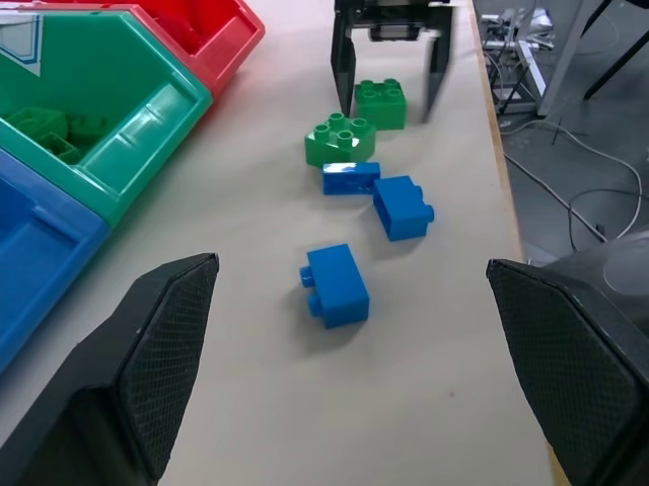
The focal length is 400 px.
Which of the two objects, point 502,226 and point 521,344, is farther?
point 502,226

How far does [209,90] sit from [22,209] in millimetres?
141

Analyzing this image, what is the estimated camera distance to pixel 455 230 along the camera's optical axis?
20.8cm

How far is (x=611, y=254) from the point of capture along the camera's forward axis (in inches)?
13.90

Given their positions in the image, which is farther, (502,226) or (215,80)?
(215,80)

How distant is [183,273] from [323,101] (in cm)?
25.8

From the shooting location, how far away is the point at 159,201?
240 mm

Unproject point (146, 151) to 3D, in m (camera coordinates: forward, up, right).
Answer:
(0.214, 0.050, -0.096)

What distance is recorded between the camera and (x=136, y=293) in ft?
0.240

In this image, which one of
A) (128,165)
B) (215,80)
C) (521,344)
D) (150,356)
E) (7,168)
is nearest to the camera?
(150,356)

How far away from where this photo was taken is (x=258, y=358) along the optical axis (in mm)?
165

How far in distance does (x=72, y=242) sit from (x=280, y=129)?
165 millimetres

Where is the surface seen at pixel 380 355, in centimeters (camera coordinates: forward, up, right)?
(16.1, -4.5, 2.3)

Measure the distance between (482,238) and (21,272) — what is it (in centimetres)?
20.3

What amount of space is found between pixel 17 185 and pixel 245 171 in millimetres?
125

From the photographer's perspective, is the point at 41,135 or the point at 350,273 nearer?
the point at 350,273

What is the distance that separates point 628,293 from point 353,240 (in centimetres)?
26.5

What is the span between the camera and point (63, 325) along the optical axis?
18.1 cm

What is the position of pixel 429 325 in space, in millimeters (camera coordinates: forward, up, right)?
(169, -34, 44)

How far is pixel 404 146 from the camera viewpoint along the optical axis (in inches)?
10.38

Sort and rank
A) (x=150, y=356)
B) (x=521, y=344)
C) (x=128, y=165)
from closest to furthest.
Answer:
(x=150, y=356)
(x=521, y=344)
(x=128, y=165)

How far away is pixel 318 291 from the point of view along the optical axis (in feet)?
0.554

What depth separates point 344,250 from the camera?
18.4 cm
